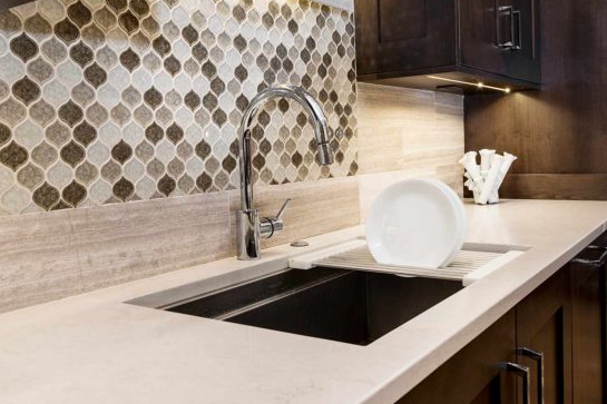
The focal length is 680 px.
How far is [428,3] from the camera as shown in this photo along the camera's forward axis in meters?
2.14

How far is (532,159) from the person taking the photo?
9.86 ft

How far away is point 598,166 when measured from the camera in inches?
112

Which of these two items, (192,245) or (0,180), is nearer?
(0,180)

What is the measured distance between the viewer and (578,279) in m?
1.79

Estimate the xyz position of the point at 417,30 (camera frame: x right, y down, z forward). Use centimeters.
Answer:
(36, -54, 217)

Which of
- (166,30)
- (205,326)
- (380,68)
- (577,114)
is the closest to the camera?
(205,326)

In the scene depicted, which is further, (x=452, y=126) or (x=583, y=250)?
(x=452, y=126)

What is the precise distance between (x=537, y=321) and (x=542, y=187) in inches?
67.3

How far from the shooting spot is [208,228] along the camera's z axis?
1.57 metres

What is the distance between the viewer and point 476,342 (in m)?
1.05

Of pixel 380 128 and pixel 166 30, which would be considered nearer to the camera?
pixel 166 30

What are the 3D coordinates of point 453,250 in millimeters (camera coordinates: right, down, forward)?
(334, 110, 1517)

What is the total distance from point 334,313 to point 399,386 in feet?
2.55

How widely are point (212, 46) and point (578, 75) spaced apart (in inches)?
72.7

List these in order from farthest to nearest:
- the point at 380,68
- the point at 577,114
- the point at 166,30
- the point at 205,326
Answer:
the point at 577,114, the point at 380,68, the point at 166,30, the point at 205,326

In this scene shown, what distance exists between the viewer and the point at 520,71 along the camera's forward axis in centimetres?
267

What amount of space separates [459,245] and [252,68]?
68 centimetres

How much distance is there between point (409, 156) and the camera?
2.56 meters

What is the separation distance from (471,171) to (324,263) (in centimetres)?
144

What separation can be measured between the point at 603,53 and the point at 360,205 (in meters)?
1.33

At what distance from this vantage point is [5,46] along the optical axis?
1.14 m

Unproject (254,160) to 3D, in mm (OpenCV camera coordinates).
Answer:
(-126, -105, 1742)
